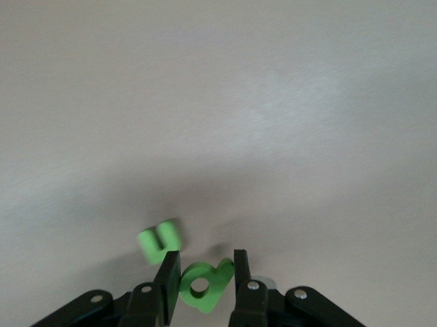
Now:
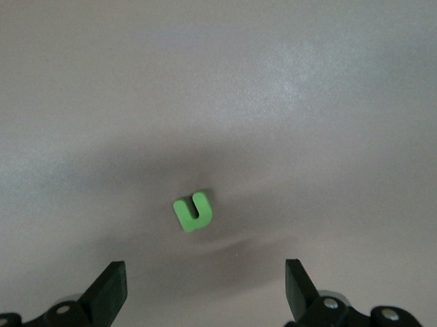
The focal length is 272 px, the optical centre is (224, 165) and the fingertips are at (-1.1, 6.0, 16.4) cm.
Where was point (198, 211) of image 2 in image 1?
[164, 242]
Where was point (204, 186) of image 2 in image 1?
[171, 216]
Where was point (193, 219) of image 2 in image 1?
[158, 250]
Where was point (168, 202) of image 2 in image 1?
[134, 234]
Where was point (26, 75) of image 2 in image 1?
out of view
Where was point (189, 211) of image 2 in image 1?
[154, 242]
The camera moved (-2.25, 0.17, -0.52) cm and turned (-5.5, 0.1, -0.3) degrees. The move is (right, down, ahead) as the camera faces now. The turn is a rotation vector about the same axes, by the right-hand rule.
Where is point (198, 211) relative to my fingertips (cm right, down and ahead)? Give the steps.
In image 1: (164, 242)
Lens distortion: small
Without the rotation = (164, 242) rotated by (5.5, -0.1, 0.3) degrees = (165, 214)
Disparity in x = 165 − 198 = -33 px
Pixels from centre = 165 − 224 = -59 px
Depth = (focal length × move right − pixels from centre × move ahead) / disparity = (272 × (-2.25) − (-59) × (-0.52)) / (-33) = (-612 − 30.68) / (-33) = -642.68 / (-33) = 19.5 cm
Right of the camera = (x − centre x) × depth / focal length = (198 − 224) × 19.5 / 272 = -1.9 cm
Down from the camera = (y − centre y) × depth / focal length = (211 − 165) × 19.5 / 272 = 3.3 cm
Offset = (right, down, depth) − fingertips = (-1.9, 3.3, 19.5) − (-1.1, 6.0, 16.4) = (-0.8, -2.7, 3.1) cm
Between the fingers? no
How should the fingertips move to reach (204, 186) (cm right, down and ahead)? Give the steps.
In image 1: (171, 216)
Lens distortion: small
Without the rotation = (171, 216) rotated by (5.5, -0.1, 0.3) degrees = (171, 189)
Disparity in x = 171 − 204 = -33 px
Pixels from centre = 171 − 224 = -53 px
Depth = (focal length × move right − pixels from centre × move ahead) / disparity = (272 × (-2.25) − (-53) × (-0.52)) / (-33) = (-612 − 27.56) / (-33) = -639.56 / (-33) = 19.4 cm
Right of the camera = (x − centre x) × depth / focal length = (204 − 224) × 19.4 / 272 = -1.4 cm
Down from the camera = (y − centre y) × depth / focal length = (186 − 165) × 19.4 / 272 = 1.5 cm
Offset = (right, down, depth) − fingertips = (-1.4, 1.5, 19.4) − (-1.1, 6.0, 16.4) = (-0.3, -4.5, 3.0) cm
Between the fingers? no
